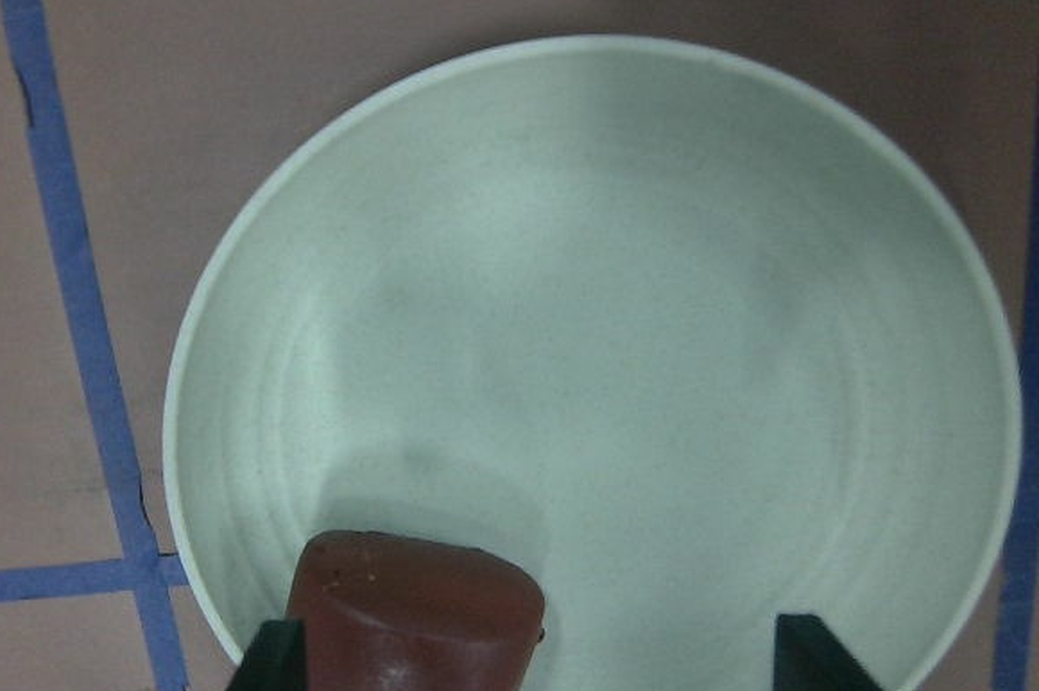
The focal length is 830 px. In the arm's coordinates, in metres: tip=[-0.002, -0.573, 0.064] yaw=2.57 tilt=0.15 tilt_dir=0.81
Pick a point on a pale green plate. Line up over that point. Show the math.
Pale green plate: pixel (606, 314)
Going straight down, the gripper lands at: (523, 500)
Error right in the image ≈ 0.021 m
Error up in the image ≈ 0.051 m
Image right, in the arm's axes = (cos(yaw), sin(yaw)) = (cos(2.57), sin(2.57)) = (-0.841, 0.541)
Image up, in the arm's axes = (-sin(yaw), cos(yaw)) = (-0.541, -0.841)
Move = error right × image right + error up × image up = 0.021 × (-0.841, 0.541) + 0.051 × (-0.541, -0.841) = (-0.045, -0.032) m
Goal = tip + move = (-0.002, -0.573) + (-0.045, -0.032) = (-0.047, -0.605) m
Distance to move = √((-0.045)² + (-0.032)²) = 0.055 m
Lined up before the move (within 0.02 m)? 0.055 ≥ 0.02, so no
